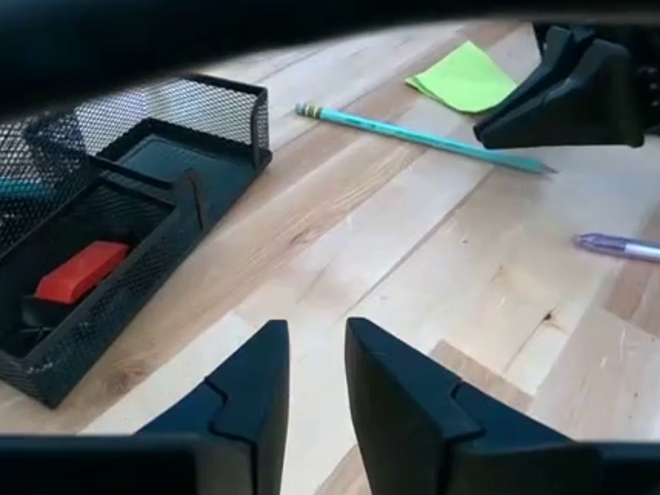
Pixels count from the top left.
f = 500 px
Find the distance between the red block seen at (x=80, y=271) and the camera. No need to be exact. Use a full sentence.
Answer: In camera coordinates, the red block seen at (x=80, y=271) has a depth of 23 cm.
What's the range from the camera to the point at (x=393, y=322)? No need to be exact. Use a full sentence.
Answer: In this image, the depth of the point at (x=393, y=322) is roughly 26 cm.
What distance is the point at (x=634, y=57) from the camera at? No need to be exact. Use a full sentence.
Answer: The distance from the camera to the point at (x=634, y=57) is 27 cm.
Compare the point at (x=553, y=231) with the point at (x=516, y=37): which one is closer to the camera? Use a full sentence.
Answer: Comparing the point at (x=553, y=231) with the point at (x=516, y=37), the nearer to the camera is the point at (x=553, y=231).
